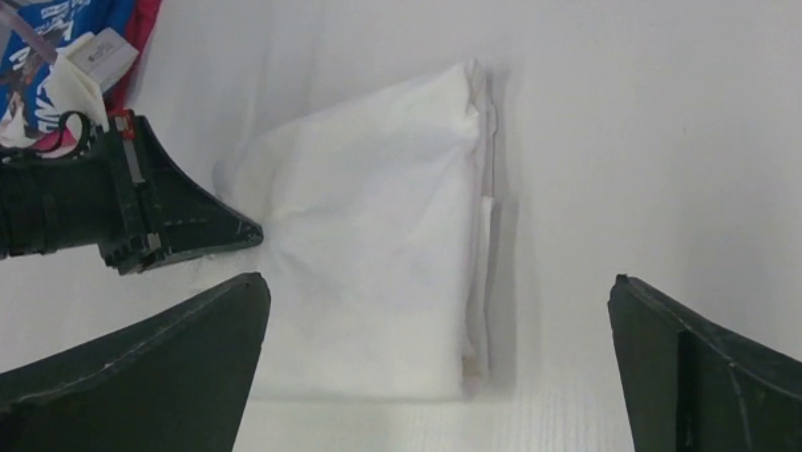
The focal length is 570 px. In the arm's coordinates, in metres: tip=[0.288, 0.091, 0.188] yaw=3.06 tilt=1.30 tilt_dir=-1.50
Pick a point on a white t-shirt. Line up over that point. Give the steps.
White t-shirt: at (388, 250)
Going straight down, the gripper lands at: (610, 366)
Error right in the image ≈ -0.122 m
Error up in the image ≈ 0.075 m
Image right, in the arm's axes = (cos(yaw), sin(yaw)) = (cos(3.06), sin(3.06)) = (-0.997, 0.082)
Image up, in the arm's axes = (-sin(yaw), cos(yaw)) = (-0.082, -0.997)
Move = error right × image right + error up × image up = -0.122 × (-0.997, 0.082) + 0.075 × (-0.082, -0.997) = (0.115, -0.085) m
New position = tip + move = (0.288, 0.091) + (0.115, -0.085) = (0.403, 0.006) m
Distance to move = √(0.115² + (-0.085)²) = 0.143 m
Lined up before the move (within 0.02 m)? 0.143 ≥ 0.02, so no
